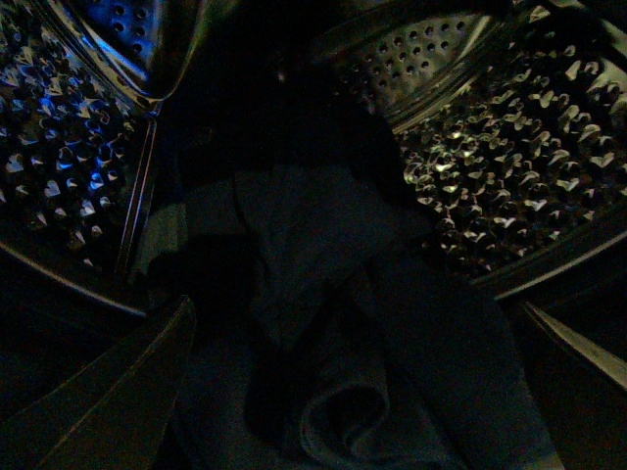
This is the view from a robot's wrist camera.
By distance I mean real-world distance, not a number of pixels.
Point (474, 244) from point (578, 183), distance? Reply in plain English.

The vector from point (474, 244) to point (578, 183) has a length of 4.0 in.

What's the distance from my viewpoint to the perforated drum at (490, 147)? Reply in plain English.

From the look of it, the perforated drum at (490, 147) is 16.8 in from the camera.

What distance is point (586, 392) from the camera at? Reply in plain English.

The image puts point (586, 392) at a depth of 3.0 in.

